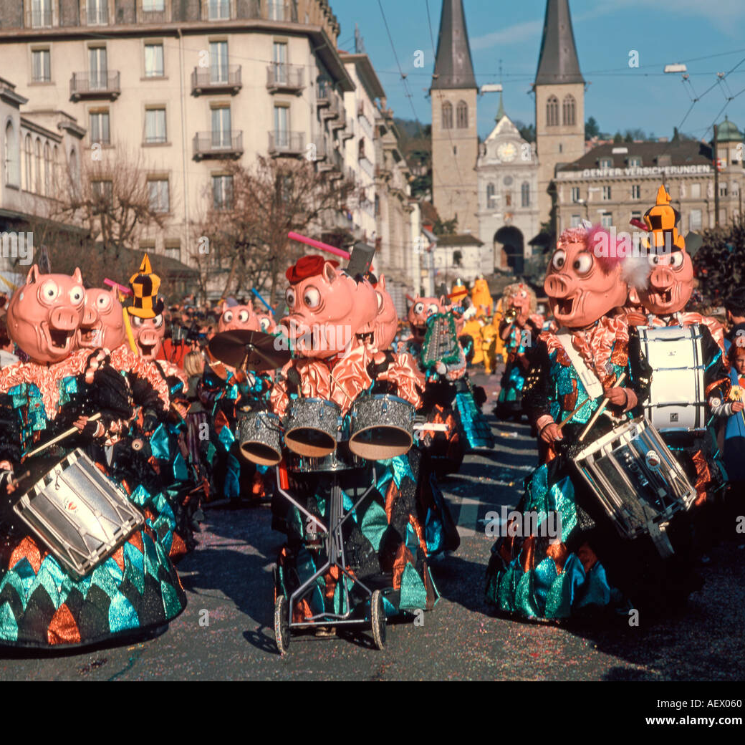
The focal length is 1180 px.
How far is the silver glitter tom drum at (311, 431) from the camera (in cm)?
602.3
